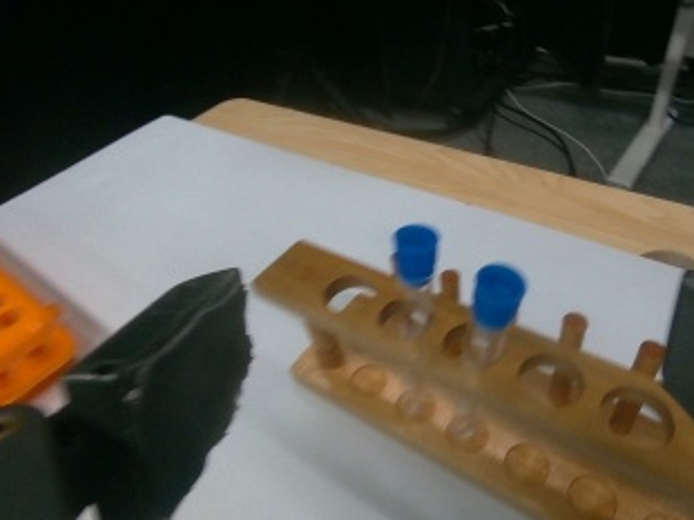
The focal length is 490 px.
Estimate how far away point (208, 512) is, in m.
0.23
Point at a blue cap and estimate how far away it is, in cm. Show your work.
Position in the image: (498, 282)
Edges: (484, 327), (507, 266)
Apparent size = √((507 - 484)² + (327 - 266)²) = 65 px
Actual size ≈ 2.1 cm
Depth = focal length · actual size / apparent size = 490 · 2.1 / 65 = 15.8 cm
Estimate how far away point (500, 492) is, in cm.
21.6
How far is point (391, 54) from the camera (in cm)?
149.2
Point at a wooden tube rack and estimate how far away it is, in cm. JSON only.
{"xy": [592, 451], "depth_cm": 15.8}
